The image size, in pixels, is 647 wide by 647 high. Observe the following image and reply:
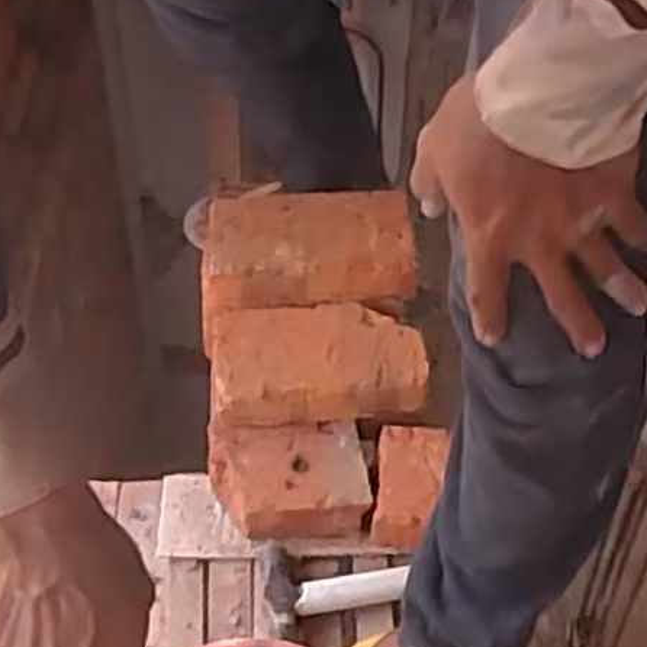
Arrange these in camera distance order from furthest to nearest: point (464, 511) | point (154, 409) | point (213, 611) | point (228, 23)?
point (154, 409) → point (213, 611) → point (228, 23) → point (464, 511)

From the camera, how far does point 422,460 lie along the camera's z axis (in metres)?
0.939

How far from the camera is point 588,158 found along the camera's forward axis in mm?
478

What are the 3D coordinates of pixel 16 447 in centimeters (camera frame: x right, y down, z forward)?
(-14.0, 5.7, 45.6)

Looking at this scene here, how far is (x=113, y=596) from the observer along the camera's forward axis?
49.9 centimetres

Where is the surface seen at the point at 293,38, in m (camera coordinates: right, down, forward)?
(-0.025, -0.236, 0.832)

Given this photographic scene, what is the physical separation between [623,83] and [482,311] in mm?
142

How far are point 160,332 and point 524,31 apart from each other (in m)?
2.299

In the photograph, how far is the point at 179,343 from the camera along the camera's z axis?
2734mm

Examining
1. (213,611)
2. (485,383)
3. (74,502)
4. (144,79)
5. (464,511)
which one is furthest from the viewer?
(144,79)

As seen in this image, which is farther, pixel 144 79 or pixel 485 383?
pixel 144 79

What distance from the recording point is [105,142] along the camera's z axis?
2.089 metres

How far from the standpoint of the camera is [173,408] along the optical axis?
268.2 centimetres

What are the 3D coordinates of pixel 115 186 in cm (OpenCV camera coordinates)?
(-45.1, -29.7, 217.0)

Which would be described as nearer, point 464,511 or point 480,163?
point 480,163

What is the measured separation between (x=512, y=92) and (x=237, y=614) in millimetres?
587

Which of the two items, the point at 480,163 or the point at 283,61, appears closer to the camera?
the point at 480,163

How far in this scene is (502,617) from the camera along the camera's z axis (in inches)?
28.54

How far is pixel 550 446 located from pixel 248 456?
0.393 m

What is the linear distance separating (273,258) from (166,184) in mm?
1371

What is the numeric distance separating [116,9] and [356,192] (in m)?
1.062

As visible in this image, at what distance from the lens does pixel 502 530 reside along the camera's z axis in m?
0.642

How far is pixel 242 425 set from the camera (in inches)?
37.97
